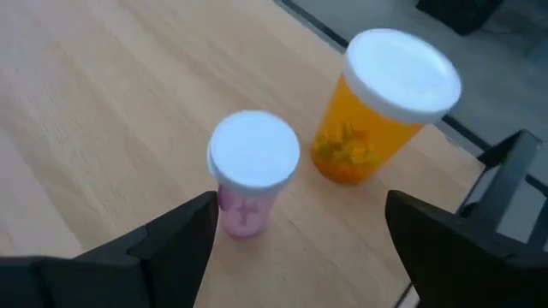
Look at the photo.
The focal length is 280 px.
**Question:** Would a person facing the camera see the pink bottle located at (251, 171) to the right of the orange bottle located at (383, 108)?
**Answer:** yes

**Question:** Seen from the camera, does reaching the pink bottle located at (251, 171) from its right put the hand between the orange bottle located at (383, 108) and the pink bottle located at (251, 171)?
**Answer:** yes

